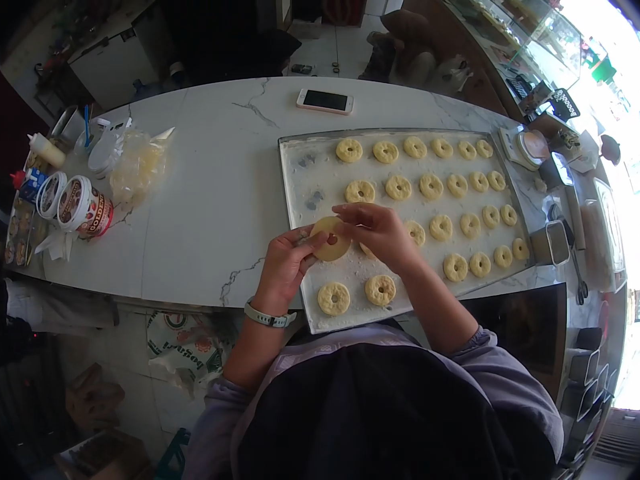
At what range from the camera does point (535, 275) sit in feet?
1.62

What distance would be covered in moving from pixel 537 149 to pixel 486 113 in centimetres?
22.6

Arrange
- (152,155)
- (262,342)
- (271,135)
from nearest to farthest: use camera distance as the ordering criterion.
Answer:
(262,342), (152,155), (271,135)

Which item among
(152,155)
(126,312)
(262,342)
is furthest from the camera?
(126,312)

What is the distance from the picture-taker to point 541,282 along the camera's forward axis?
1.601ft

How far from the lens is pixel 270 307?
0.32 m

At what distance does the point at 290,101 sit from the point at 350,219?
0.39m

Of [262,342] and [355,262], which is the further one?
[355,262]

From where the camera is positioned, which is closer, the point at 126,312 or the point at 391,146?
the point at 391,146

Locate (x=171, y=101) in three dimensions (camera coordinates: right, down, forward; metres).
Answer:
(-0.442, -0.413, 0.551)

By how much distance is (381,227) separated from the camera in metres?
0.32

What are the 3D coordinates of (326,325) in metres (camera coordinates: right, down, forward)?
(0.012, 0.158, 0.441)

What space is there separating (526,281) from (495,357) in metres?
0.42

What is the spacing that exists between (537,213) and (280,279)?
76.6 centimetres

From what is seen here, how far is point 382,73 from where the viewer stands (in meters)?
1.46

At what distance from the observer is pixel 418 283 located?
0.31 metres

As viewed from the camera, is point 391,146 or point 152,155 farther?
point 391,146

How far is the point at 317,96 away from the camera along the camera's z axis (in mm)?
552

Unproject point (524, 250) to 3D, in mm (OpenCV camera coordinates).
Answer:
(547, 25, 493)

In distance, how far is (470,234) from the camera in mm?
494

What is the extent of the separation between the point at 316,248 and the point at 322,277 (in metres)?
0.13

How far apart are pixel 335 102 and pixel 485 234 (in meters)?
0.49

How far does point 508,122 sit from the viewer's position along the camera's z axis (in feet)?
2.10
